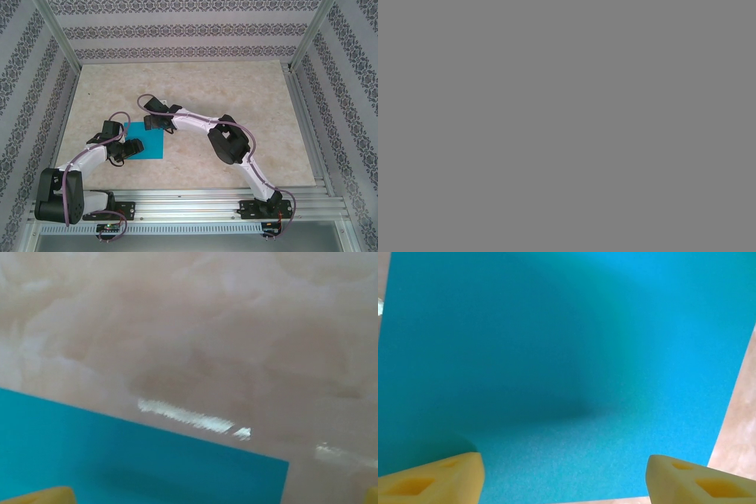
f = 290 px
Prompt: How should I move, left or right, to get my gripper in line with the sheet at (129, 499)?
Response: Left

